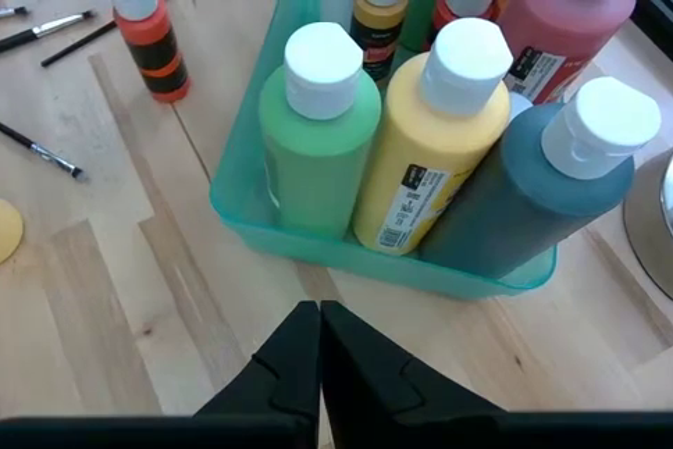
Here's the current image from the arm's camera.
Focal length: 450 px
Q1. Farther one, the green bottle seen at (319,102) or the translucent green tray seen at (238,195)?
A1. translucent green tray

Q2. Jaw opening for the green bottle seen at (319,102)? Measure in centimetres. Just the number.
A2. 4.4

Q3. I'm curious how wide the yellow bottle seen at (445,120) is. Measure in centimetres. Just the number.
A3. 4.5

